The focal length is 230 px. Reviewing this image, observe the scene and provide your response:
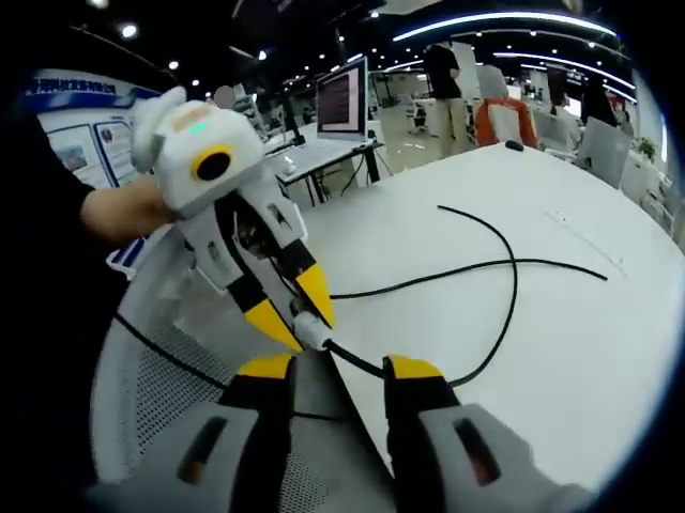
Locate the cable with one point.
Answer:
[514, 261]

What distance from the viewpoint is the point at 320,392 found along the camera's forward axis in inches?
10.05

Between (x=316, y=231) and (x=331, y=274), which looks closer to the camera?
(x=331, y=274)

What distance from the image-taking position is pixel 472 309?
283 mm

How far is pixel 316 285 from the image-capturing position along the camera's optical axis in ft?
0.524

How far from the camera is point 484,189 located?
51.5 centimetres

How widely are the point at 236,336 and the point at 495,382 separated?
1.343 feet

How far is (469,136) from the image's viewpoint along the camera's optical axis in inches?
83.49

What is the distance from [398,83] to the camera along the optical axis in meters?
4.047

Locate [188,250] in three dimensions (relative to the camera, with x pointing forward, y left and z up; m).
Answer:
(0.140, 0.115, 0.006)

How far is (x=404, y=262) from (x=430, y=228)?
0.116m

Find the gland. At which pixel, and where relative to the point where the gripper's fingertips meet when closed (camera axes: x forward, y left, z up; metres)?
(313, 332), offset (0.023, 0.025, 0.011)

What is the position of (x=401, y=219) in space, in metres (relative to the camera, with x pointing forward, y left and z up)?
(0.499, -0.133, 0.090)

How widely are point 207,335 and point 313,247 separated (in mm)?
302

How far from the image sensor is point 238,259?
15.1 centimetres

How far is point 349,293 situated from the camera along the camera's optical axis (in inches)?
14.67

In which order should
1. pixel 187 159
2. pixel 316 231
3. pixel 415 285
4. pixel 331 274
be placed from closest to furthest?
pixel 187 159, pixel 415 285, pixel 331 274, pixel 316 231

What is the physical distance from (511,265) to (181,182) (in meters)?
0.442

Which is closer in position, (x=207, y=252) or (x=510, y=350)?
(x=207, y=252)
